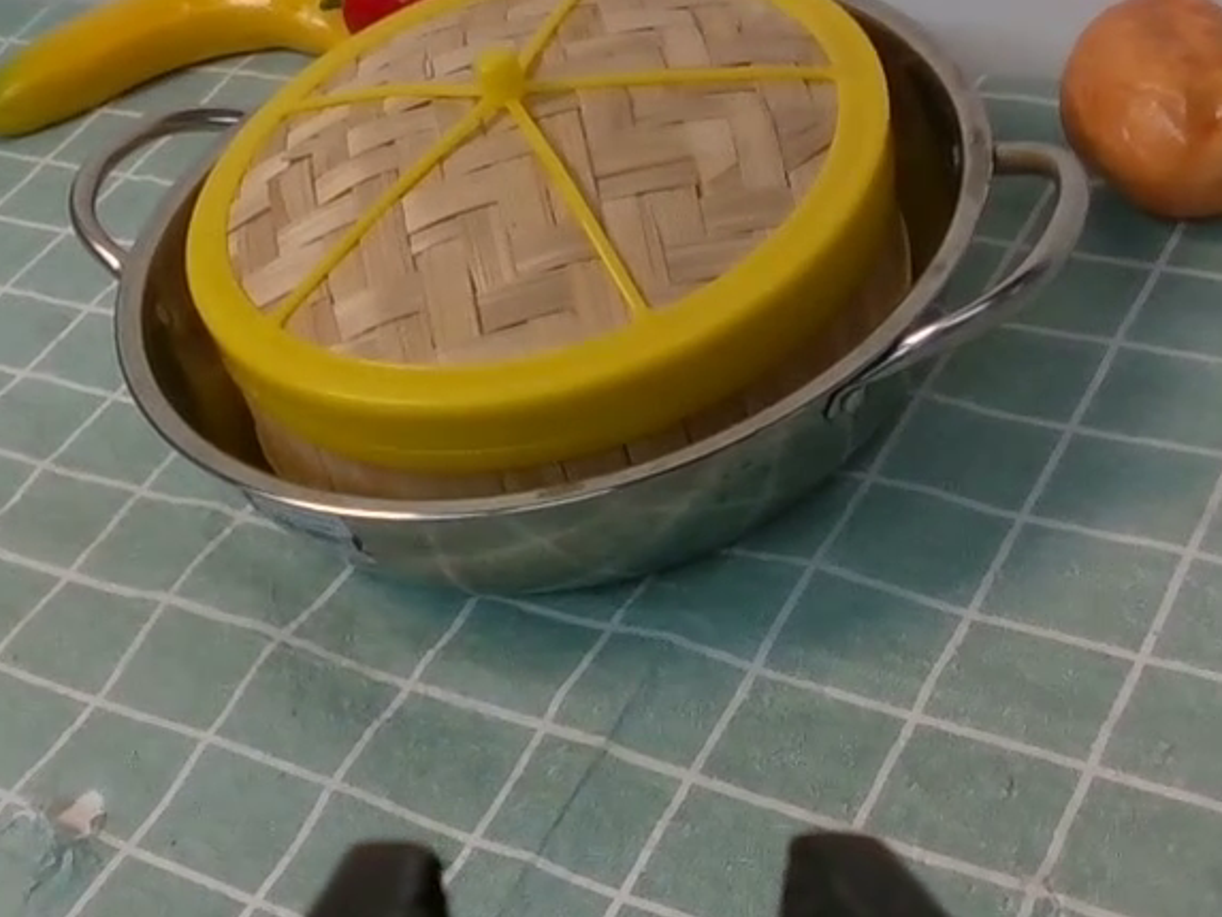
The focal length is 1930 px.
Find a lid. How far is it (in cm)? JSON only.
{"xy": [542, 212], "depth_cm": 56.4}
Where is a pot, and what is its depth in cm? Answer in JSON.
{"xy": [636, 521], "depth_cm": 53.7}
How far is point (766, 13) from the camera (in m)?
0.61
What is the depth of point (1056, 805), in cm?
48.7
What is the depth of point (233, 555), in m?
0.64
